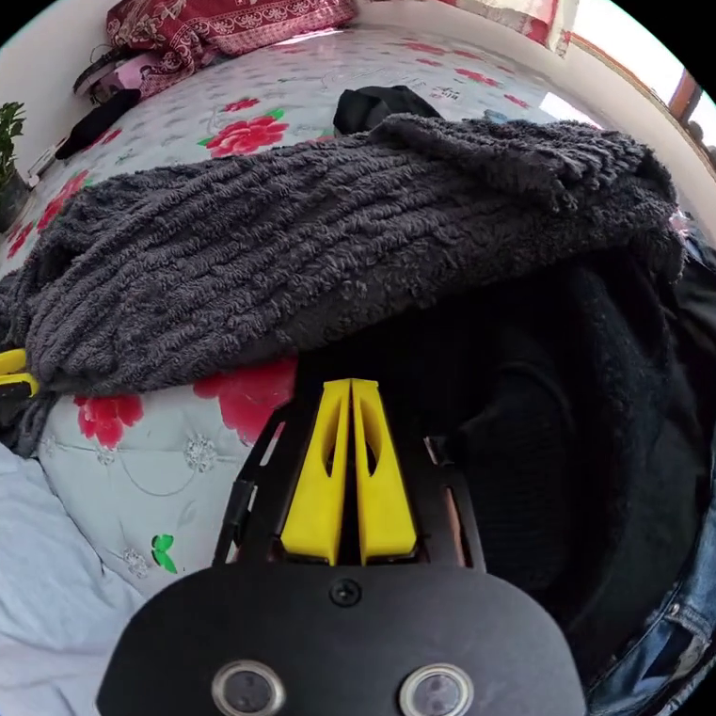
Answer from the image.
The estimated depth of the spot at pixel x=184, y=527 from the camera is 6.8 inches.
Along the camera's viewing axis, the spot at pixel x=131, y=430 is 7.9 inches out.
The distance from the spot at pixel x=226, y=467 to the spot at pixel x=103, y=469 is 6.4 inches.
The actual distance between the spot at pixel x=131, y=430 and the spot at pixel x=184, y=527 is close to 4.5 inches.
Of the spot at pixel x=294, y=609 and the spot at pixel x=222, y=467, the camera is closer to the spot at pixel x=294, y=609.
